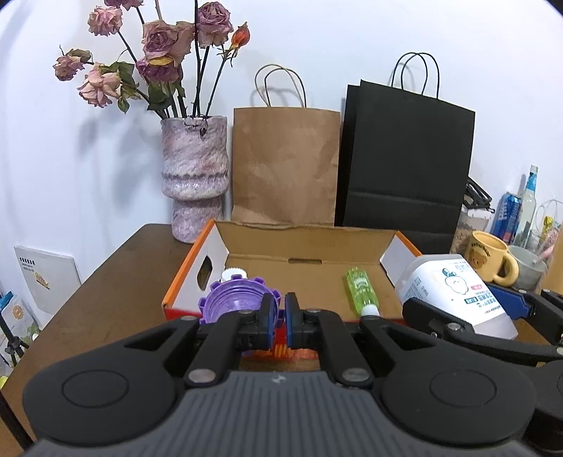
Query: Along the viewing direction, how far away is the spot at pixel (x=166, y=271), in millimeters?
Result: 399 mm, roughly.
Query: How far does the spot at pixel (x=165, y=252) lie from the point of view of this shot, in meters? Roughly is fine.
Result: Maybe 0.46 m.
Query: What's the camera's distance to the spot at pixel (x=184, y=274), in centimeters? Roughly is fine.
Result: The depth is 28 cm.
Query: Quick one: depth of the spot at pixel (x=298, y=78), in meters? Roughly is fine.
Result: Roughly 0.46 m.
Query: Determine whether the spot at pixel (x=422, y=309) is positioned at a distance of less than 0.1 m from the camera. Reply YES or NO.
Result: NO
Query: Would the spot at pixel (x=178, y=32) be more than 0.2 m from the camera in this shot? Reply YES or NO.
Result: YES
